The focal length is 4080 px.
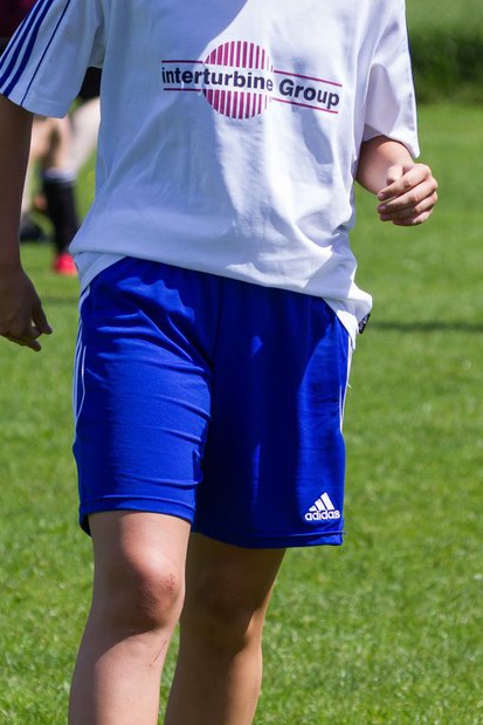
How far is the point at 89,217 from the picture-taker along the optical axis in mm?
6301

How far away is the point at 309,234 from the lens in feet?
20.5

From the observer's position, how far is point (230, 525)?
621 centimetres

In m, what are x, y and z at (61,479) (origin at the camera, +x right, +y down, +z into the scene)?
(-0.54, 0.35, 12.25)

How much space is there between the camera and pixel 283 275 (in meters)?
6.18

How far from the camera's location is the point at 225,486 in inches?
244

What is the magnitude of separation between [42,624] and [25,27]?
3523 millimetres

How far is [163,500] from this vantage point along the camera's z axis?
5.91 m

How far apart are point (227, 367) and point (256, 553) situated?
355 millimetres

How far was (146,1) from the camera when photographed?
20.4ft

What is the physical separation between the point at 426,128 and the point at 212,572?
2314 centimetres

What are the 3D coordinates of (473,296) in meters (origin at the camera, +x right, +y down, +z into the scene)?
(1.02, -0.29, 18.03)

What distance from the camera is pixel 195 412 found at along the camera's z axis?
606cm

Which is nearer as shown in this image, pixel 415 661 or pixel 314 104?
pixel 314 104

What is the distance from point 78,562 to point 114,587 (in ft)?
15.7

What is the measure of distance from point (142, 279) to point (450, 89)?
26.2 meters

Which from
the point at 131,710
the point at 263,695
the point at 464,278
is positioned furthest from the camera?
the point at 464,278

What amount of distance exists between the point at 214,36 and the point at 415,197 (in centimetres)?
44

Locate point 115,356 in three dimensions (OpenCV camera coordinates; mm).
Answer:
(-186, -9, 6032)

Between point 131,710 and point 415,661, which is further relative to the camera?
point 415,661

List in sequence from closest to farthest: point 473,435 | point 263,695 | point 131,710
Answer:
1. point 131,710
2. point 263,695
3. point 473,435

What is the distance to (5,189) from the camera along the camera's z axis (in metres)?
6.32

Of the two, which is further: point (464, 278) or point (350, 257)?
point (464, 278)
